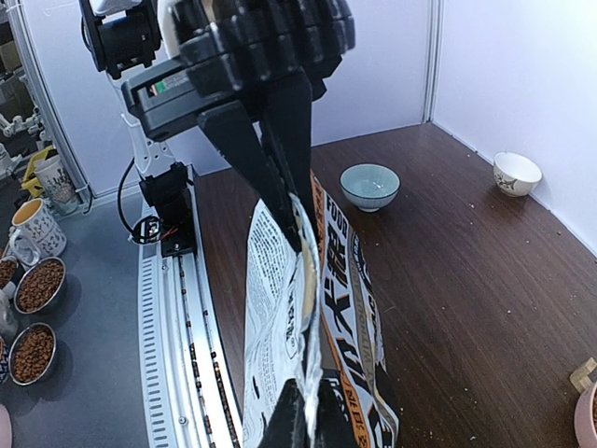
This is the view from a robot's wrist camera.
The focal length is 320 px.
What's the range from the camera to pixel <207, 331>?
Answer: 43.1 cm.
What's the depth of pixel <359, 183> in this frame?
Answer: The camera is 61.0 cm from pixel <359, 183>.
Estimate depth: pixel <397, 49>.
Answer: Roughly 76.5 cm.
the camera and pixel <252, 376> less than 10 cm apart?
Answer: No
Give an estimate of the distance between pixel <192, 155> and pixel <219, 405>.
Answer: approx 61.0 cm
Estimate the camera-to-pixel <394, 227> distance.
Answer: Pixel <394, 227> sits about 56.3 cm away.
